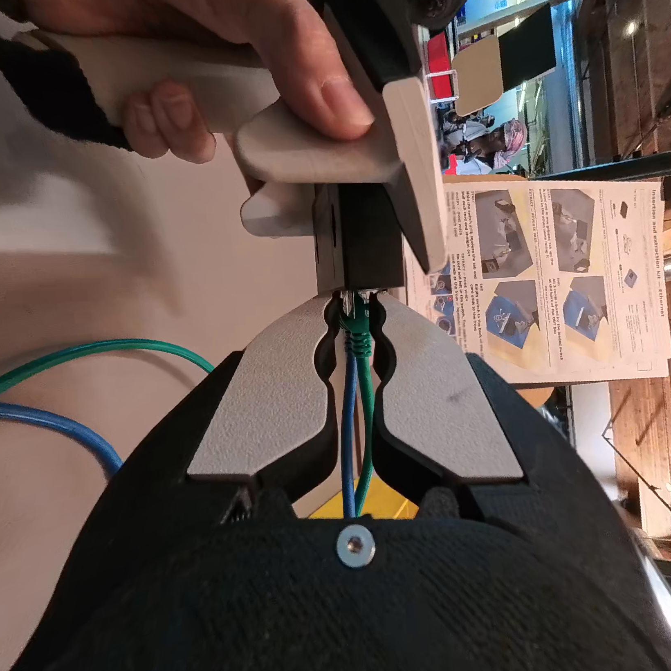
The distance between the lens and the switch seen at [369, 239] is eleven centimetres.
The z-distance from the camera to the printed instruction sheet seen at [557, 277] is forty-six centimetres.
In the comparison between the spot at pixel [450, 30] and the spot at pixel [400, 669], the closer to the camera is the spot at pixel [400, 669].
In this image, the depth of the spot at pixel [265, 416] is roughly eight centimetres.
